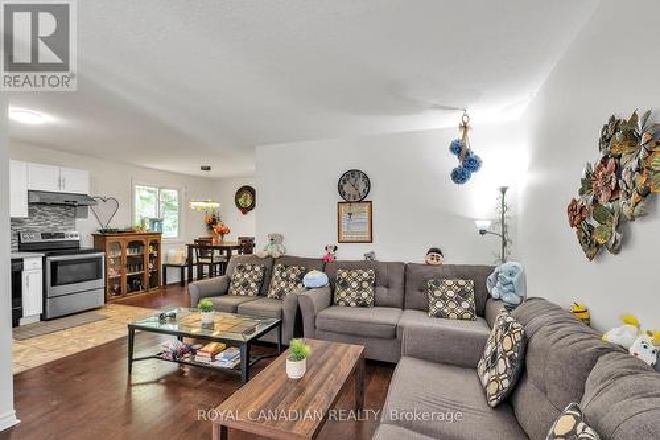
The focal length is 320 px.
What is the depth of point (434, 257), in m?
3.473
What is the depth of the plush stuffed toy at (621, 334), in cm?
123.0
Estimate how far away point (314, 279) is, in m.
3.377
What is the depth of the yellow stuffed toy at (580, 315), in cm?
164.7
